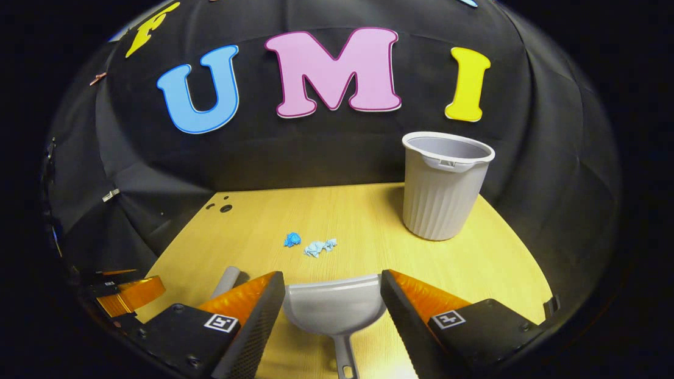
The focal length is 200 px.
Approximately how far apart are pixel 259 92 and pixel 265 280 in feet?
1.75

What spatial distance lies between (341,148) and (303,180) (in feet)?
0.65

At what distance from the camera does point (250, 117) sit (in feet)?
1.64

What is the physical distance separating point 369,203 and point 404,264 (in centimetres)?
27.7

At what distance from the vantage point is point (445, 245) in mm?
425

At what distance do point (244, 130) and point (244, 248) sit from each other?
15.61 inches

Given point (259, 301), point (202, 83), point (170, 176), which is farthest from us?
point (170, 176)

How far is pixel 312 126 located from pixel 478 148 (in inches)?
18.34

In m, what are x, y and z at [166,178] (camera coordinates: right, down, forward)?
(-0.697, -0.051, 0.568)

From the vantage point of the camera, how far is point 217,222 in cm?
56.2

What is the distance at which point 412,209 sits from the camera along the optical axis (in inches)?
17.64

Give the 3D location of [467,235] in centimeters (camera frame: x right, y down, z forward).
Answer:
(36.4, 14.4, 44.2)

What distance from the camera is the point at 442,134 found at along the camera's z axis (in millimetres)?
479

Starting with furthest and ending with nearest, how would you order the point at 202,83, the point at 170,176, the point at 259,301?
the point at 170,176
the point at 202,83
the point at 259,301

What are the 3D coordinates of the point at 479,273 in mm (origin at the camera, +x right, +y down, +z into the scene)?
(336, 219, 321)

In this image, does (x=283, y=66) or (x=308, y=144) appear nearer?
(x=283, y=66)

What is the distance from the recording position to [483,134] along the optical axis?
536mm

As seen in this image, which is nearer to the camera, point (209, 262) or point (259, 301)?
point (259, 301)

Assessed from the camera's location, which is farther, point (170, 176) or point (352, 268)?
point (170, 176)

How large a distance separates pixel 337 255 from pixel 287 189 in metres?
0.39

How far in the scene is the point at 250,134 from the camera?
0.54 m

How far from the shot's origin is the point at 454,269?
35.1 cm

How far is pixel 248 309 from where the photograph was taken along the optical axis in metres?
0.08
